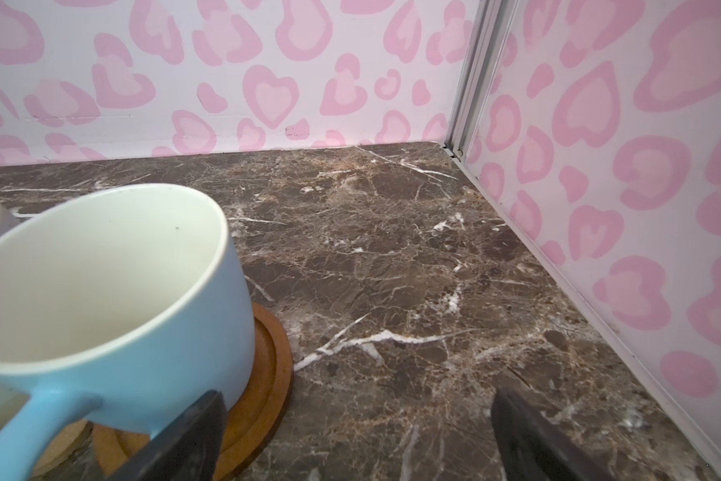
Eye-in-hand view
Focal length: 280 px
Query: By how much should the gripper move forward to bring its tips level with the light blue ceramic mug at (107, 306)? Answer in mm. No need to be exact. Spell it out.
Result: Fifty millimetres
Query: What lateral offset do the fingertips have to make up to be aligned with the light blue ceramic mug at (107, 306)? Answer in mm. No need to be exact. Spell it out.
Result: Left one hundred twenty-two millimetres
